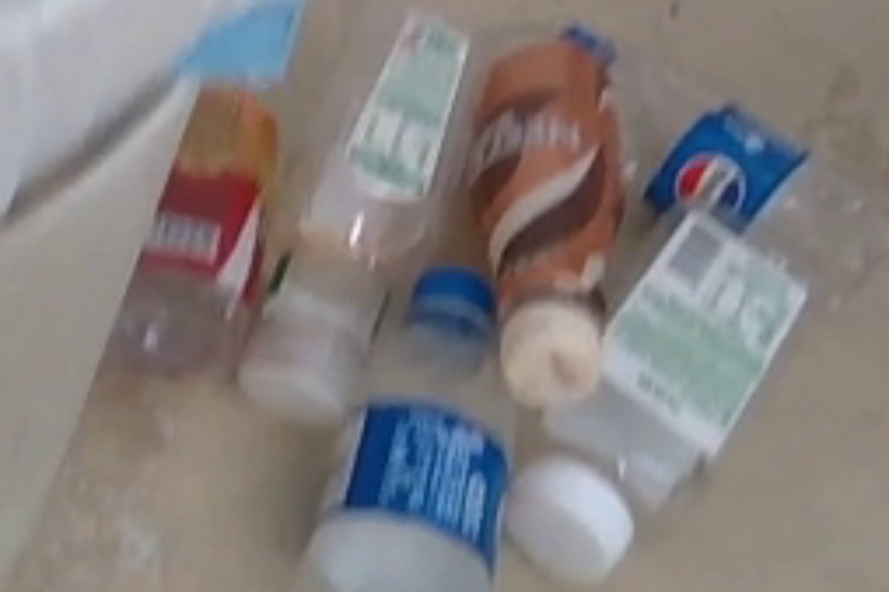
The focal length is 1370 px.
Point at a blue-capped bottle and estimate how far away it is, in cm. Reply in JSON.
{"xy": [400, 565], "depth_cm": 39.7}
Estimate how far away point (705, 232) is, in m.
0.515
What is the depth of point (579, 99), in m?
0.514
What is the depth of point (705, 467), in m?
0.497
